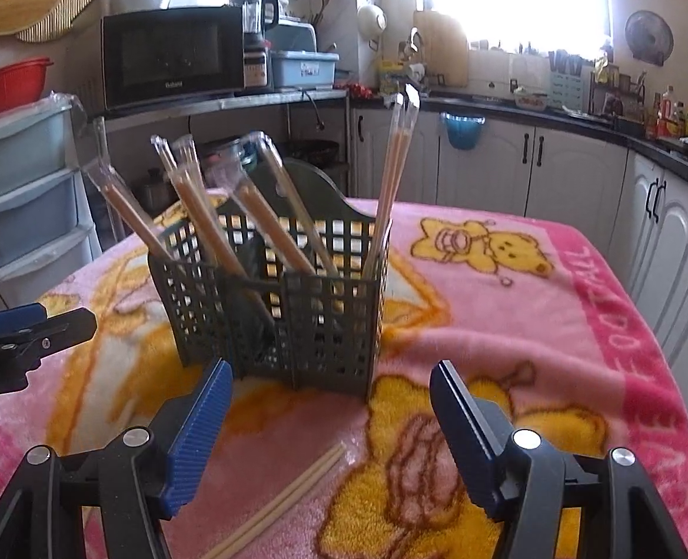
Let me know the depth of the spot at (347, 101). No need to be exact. 1.51 metres
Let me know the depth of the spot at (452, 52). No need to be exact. 1.65 metres
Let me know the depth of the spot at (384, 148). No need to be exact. 1.58 metres
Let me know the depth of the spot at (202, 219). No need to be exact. 0.19 metres
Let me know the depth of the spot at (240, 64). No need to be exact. 0.83 metres
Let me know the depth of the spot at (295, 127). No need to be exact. 1.75 metres
